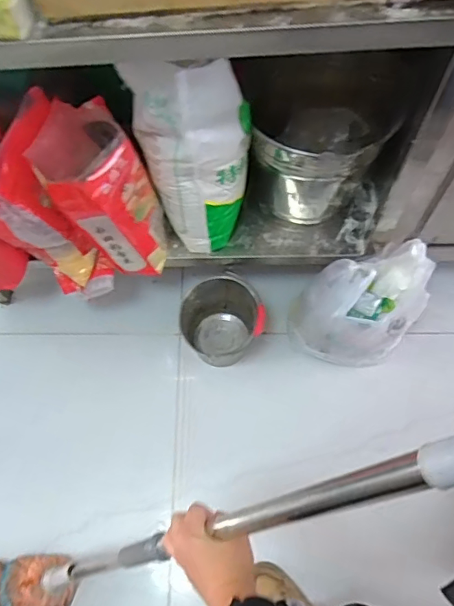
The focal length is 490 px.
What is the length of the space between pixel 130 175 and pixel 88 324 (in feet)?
1.95

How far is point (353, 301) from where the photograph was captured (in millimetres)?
1058

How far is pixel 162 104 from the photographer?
2.578 ft

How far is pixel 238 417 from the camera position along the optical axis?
4.150ft

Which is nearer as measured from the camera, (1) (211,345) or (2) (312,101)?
(2) (312,101)

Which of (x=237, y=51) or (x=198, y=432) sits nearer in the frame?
(x=237, y=51)

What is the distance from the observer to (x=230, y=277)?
1204 mm

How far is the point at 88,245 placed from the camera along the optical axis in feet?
3.46

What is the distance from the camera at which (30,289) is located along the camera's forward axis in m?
1.35

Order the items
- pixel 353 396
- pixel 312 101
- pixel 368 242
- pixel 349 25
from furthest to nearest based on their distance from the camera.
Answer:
pixel 353 396
pixel 368 242
pixel 312 101
pixel 349 25

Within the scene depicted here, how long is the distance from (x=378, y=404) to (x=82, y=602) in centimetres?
86.8

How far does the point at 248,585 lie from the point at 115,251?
733mm

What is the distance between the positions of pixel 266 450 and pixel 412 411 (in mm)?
396

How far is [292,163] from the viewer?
0.95m

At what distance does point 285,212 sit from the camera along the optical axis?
3.877 feet

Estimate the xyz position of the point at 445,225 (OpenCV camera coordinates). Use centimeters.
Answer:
(47.8, -16.8, 114.2)

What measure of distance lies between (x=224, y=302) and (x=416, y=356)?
0.53 m

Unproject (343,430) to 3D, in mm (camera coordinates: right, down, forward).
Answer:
(297, 330, 1276)

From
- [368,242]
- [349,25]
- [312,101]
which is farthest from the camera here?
[368,242]

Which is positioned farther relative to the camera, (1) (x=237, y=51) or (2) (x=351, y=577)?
(2) (x=351, y=577)

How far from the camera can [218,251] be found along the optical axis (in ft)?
3.77

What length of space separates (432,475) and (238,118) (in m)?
0.71

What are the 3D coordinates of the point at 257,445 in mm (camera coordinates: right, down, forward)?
(78, 364, 1241)
